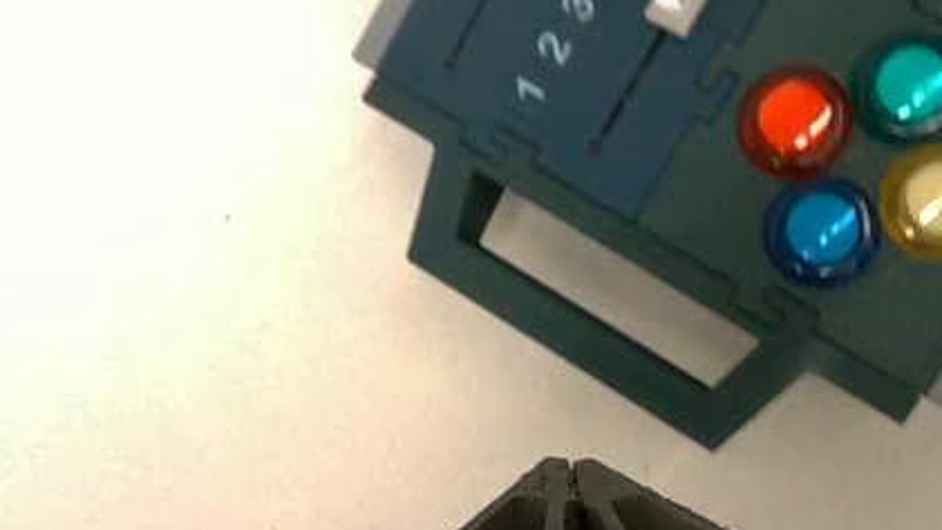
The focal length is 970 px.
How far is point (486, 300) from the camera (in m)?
0.313
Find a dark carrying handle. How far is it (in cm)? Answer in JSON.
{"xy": [705, 410], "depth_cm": 29.7}
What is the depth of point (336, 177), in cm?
41.7
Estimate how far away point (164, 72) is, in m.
0.438
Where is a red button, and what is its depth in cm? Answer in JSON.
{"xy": [793, 121], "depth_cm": 27.9}
